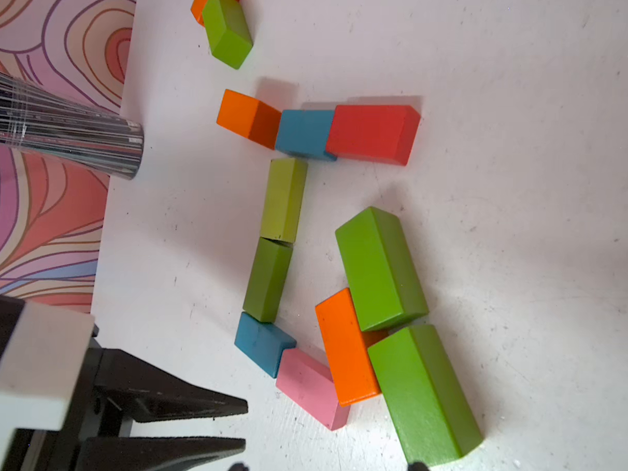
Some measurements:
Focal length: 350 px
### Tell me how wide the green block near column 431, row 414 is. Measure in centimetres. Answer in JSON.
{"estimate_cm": 4}

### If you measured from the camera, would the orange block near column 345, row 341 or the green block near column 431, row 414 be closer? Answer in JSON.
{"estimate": "green block"}

